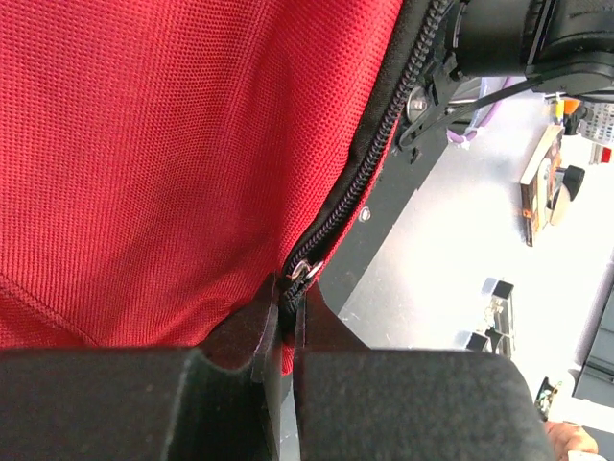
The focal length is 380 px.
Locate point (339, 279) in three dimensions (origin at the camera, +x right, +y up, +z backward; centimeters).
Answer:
(2.2, -3.5, -29.2)

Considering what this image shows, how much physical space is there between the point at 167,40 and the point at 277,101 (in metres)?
0.042

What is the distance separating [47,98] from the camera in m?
0.112

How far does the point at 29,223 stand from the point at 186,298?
70mm

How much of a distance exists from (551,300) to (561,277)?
8.6 cm

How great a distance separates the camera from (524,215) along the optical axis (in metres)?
0.673

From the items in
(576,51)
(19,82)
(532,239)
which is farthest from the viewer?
(532,239)

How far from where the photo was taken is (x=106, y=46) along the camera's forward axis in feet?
0.375

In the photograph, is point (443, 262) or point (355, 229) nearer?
point (355, 229)

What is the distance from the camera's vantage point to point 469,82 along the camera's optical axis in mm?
353

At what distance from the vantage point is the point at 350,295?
1.018ft

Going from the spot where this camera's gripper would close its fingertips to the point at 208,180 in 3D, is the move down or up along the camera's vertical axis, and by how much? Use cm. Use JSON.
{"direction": "up", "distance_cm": 4.3}

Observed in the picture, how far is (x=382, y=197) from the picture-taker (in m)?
0.306

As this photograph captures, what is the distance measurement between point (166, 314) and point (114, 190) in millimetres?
62

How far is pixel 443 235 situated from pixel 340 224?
13.19 inches

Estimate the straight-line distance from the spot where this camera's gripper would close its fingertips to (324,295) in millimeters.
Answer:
138

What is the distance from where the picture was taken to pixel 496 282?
2.154ft

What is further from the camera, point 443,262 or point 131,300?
point 443,262

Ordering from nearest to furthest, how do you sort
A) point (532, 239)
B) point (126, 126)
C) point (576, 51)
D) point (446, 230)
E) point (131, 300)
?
1. point (126, 126)
2. point (131, 300)
3. point (576, 51)
4. point (446, 230)
5. point (532, 239)

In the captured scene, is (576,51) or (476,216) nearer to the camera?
(576,51)

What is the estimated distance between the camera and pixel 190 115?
0.476 ft

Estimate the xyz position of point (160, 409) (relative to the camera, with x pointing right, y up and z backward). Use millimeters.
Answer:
(-12, -14, -31)

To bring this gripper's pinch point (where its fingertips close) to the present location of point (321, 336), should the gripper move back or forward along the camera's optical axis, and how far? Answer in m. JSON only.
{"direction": "back", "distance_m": 0.064}

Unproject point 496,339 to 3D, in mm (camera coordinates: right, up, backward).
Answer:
(354, -198, -710)

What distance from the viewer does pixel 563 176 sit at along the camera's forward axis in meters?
0.604

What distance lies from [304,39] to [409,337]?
14.85 inches

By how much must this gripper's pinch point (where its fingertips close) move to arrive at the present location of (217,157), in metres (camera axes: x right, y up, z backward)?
(-0.033, 0.052, -0.010)
